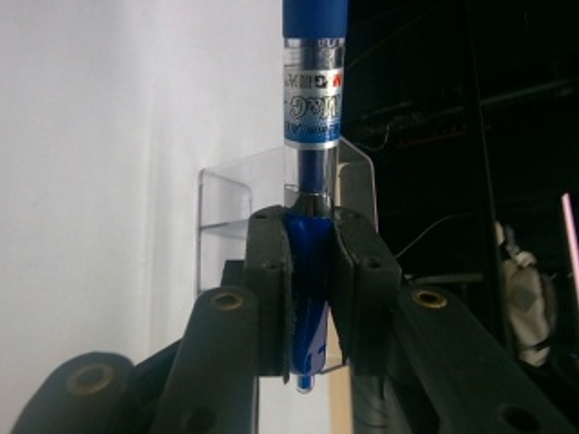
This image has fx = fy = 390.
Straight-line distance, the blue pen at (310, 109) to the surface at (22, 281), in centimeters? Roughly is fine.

I get 15 centimeters.

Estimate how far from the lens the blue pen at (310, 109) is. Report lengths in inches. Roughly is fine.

I'd estimate 3 inches.

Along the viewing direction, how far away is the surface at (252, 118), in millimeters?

Depth: 328 millimeters.

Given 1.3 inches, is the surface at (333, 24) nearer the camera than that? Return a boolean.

false

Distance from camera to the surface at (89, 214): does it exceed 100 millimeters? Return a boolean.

true

